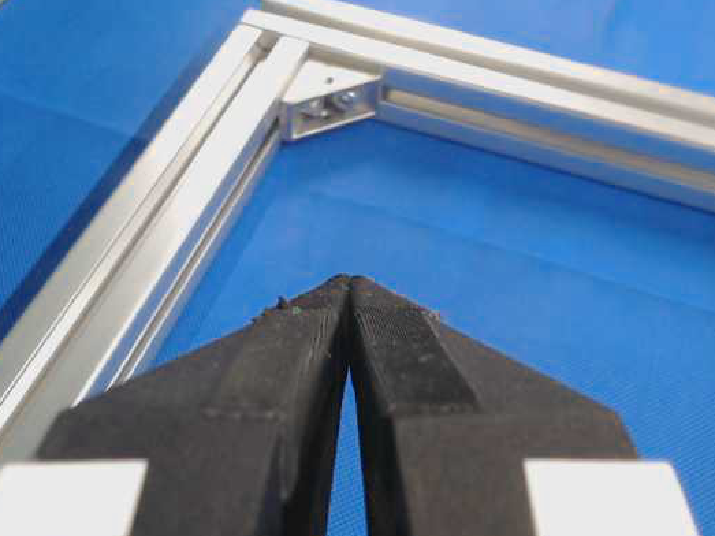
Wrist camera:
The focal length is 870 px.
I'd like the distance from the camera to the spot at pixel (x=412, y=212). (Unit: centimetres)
29.1
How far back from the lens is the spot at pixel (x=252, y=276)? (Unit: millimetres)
268
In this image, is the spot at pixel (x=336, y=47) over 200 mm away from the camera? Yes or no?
Yes
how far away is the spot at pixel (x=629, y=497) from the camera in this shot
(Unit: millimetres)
68
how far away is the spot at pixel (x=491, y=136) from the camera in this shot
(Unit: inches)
12.0
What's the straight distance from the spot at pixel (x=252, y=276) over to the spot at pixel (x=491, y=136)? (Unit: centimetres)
10.1
